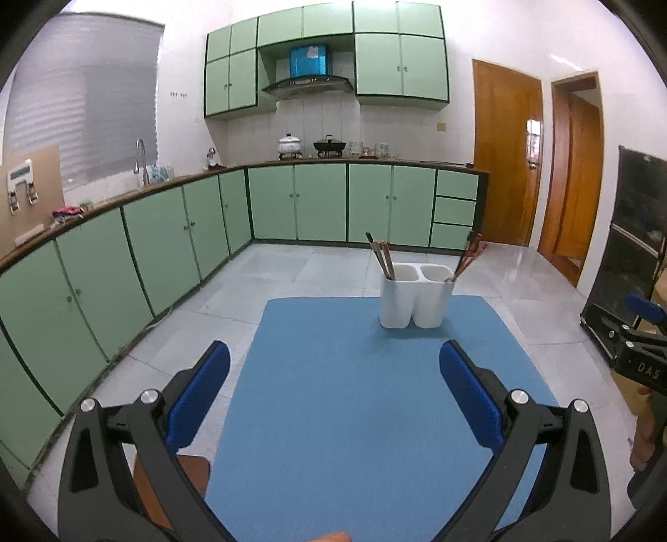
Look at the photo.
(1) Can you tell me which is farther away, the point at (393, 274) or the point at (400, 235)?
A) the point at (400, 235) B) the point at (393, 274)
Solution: A)
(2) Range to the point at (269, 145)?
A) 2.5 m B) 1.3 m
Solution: A)
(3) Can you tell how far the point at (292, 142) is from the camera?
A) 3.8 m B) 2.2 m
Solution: B)
